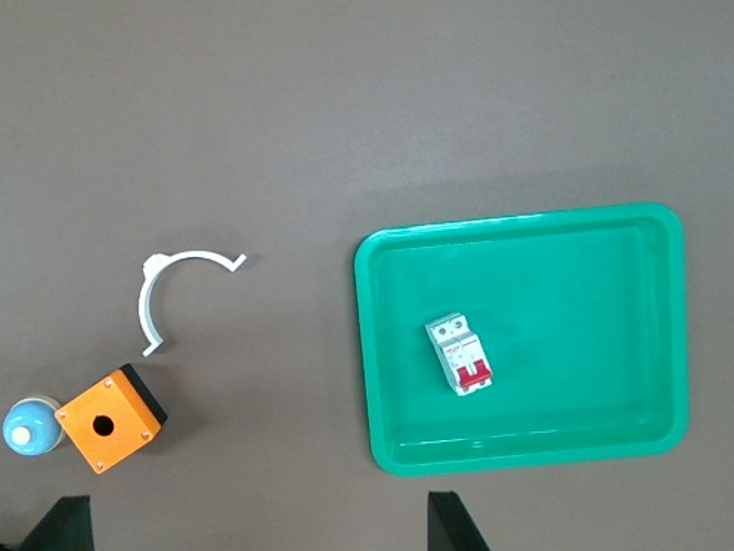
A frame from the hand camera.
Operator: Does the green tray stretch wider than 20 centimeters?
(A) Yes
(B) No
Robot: (A)
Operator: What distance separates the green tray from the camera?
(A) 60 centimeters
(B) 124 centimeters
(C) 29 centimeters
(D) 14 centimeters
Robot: (A)
